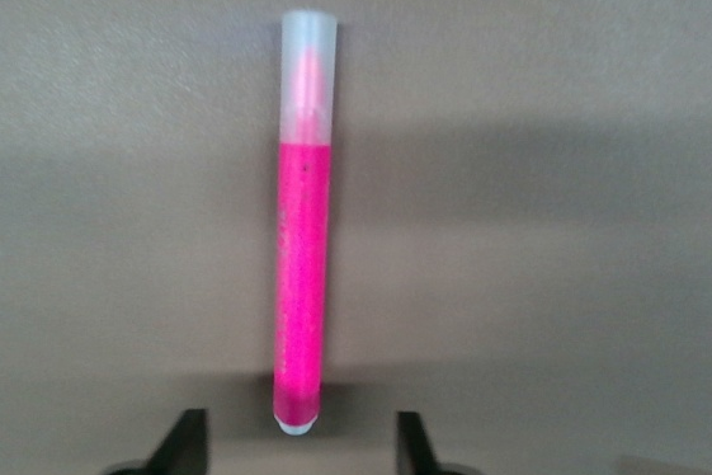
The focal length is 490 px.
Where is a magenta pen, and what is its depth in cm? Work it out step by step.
Position in the image: (302, 229)
Opposite edges: (299, 435), (309, 11)
Apparent size = √((309 − 299)² + (435 − 11)²) = 424 px
True size ≈ 13.3 cm
Depth = focal length × true size ÷ apparent size = 490 × 13.3 ÷ 424 = 15.4 cm
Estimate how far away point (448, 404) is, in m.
0.179
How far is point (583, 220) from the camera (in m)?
0.159
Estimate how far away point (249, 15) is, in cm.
14.4
